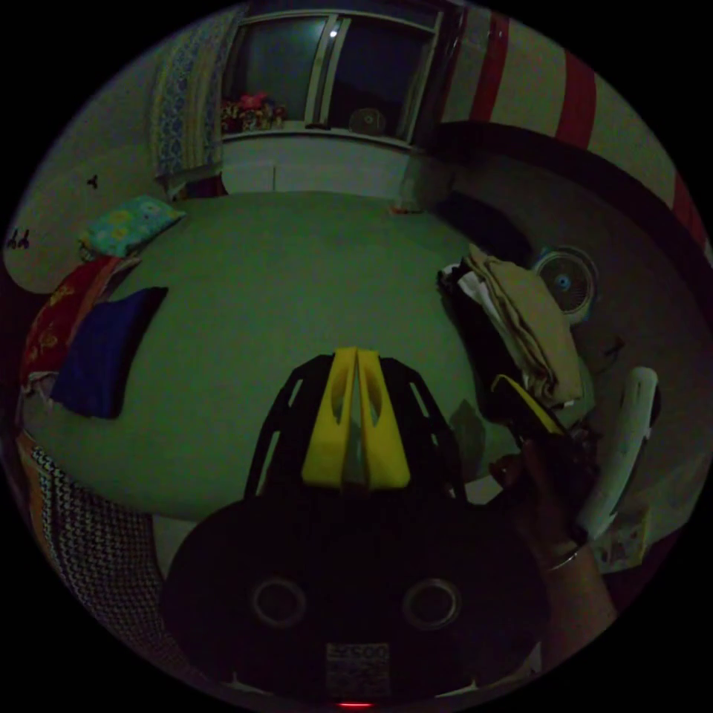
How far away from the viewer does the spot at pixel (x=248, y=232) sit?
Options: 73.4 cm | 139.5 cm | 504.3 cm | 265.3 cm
73.4 cm
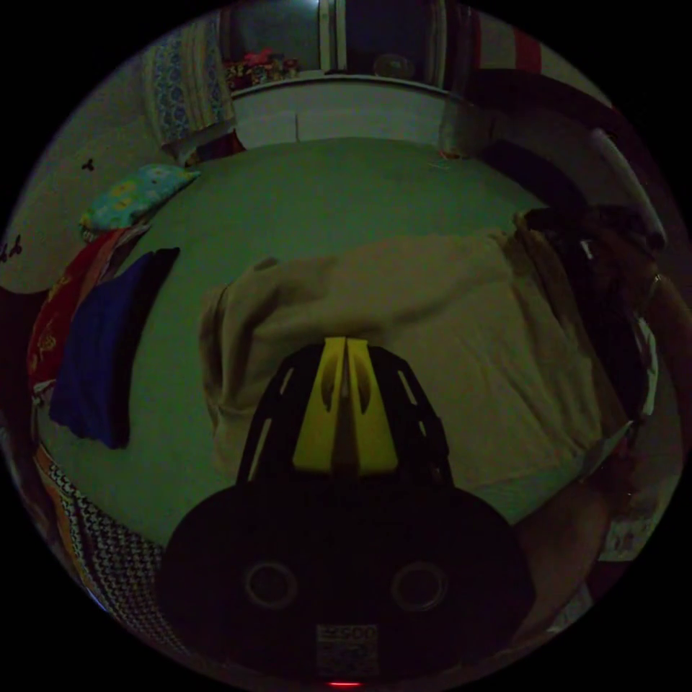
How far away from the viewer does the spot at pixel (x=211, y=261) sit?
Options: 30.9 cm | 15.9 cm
30.9 cm
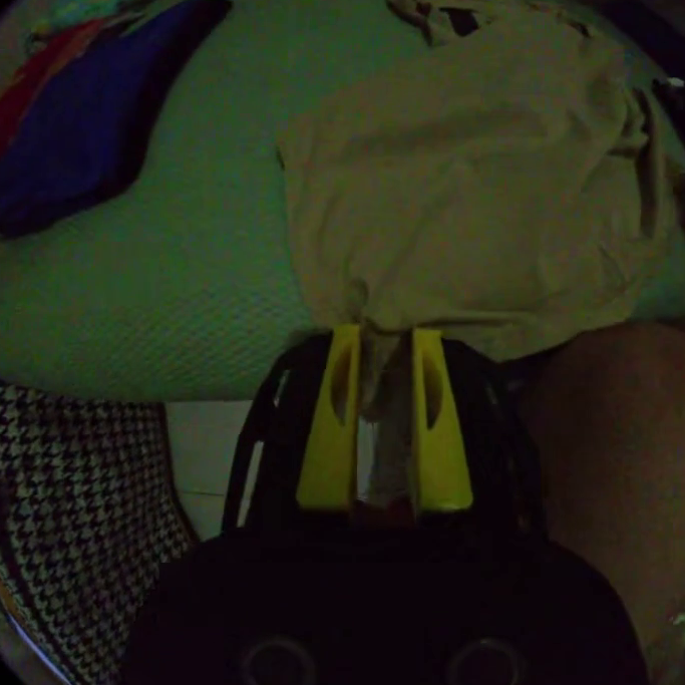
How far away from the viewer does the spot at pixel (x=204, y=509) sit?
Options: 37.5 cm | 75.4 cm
75.4 cm
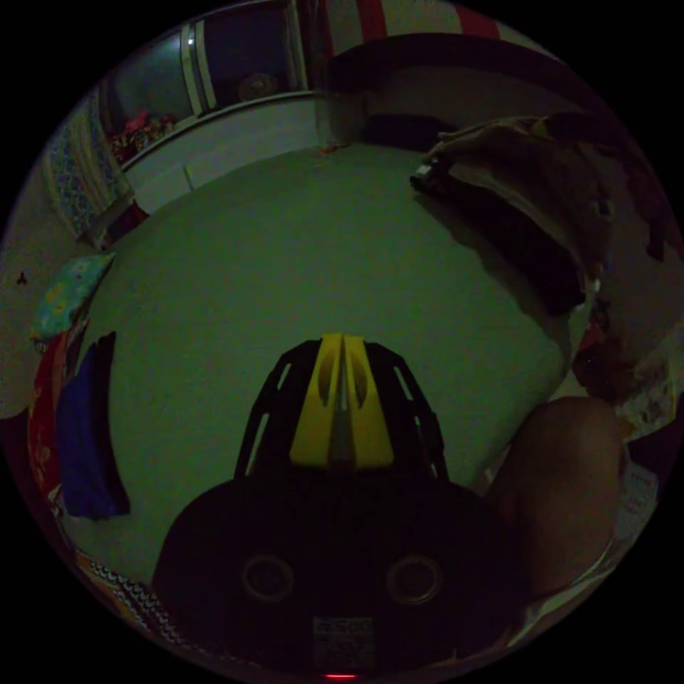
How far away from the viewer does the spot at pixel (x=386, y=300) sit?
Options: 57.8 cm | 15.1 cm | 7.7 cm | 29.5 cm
29.5 cm
